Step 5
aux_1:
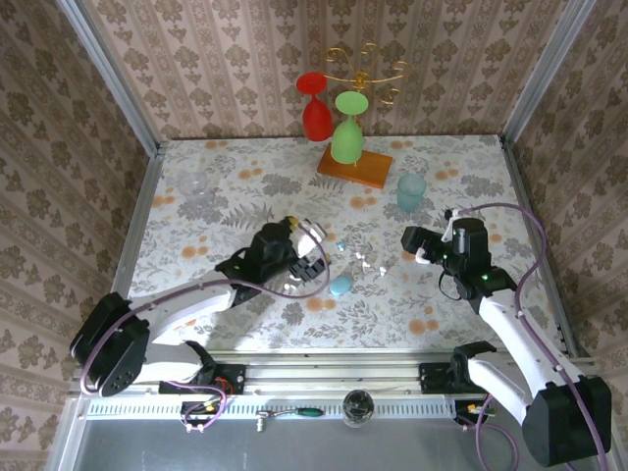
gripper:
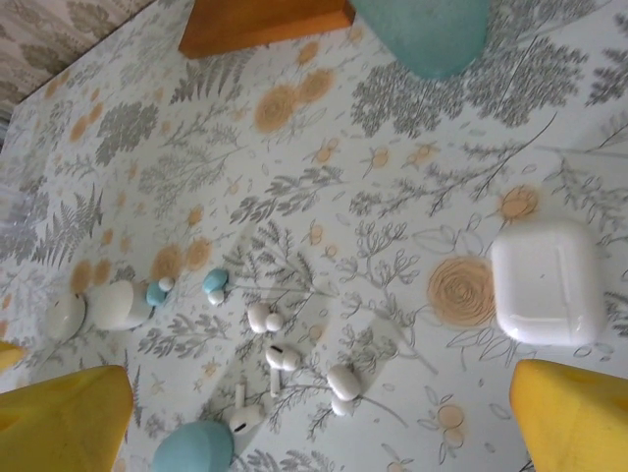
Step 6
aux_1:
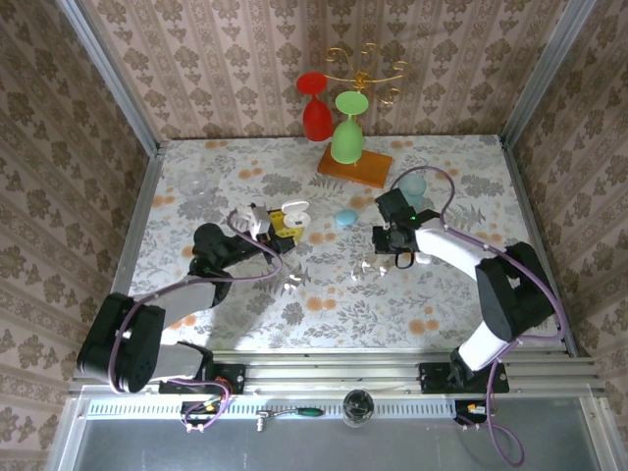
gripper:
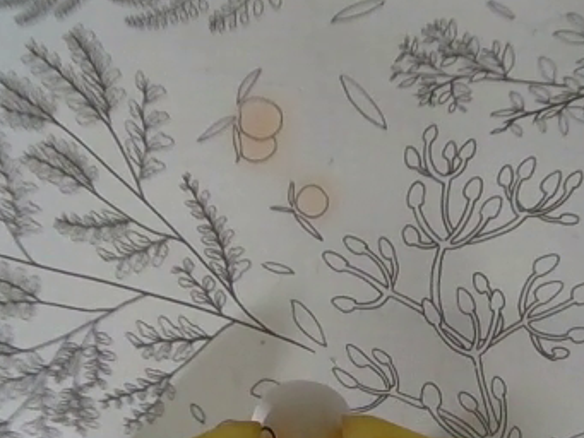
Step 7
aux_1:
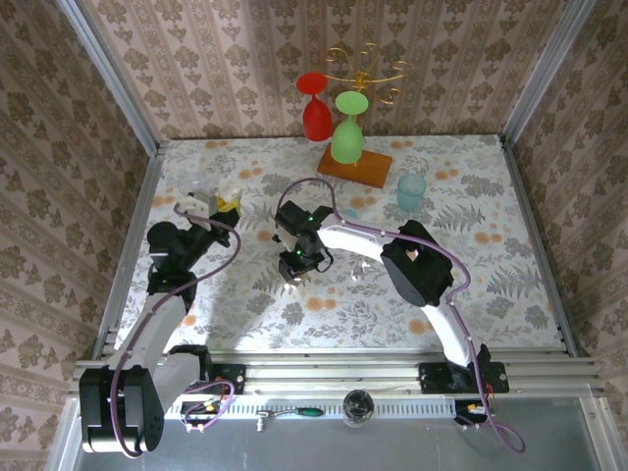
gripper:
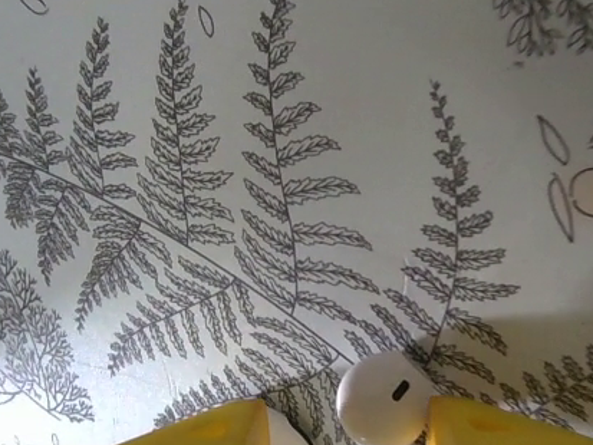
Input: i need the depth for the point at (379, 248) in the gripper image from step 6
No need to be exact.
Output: 14 cm.
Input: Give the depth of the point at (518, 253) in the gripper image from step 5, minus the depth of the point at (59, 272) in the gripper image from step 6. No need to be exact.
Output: 3 cm.
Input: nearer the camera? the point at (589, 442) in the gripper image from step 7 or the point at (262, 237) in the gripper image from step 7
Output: The point at (589, 442) in the gripper image from step 7.
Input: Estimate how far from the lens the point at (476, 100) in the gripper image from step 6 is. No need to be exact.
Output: 13 cm.
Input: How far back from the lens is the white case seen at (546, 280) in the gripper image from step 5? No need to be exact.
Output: 17 cm.
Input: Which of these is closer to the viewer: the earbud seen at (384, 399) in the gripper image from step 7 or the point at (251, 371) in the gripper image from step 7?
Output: The earbud seen at (384, 399) in the gripper image from step 7.
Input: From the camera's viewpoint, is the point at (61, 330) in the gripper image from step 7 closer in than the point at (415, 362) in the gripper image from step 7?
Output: Nope.
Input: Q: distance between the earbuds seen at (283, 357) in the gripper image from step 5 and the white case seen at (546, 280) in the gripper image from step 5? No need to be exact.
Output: 16 cm.
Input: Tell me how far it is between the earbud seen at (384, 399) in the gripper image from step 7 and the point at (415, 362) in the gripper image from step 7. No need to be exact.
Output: 1 cm.
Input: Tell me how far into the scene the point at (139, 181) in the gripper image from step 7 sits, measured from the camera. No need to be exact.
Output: 11 cm.
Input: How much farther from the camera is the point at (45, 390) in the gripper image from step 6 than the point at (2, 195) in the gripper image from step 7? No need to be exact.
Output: 2 cm.
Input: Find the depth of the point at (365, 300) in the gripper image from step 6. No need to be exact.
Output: 14 cm.
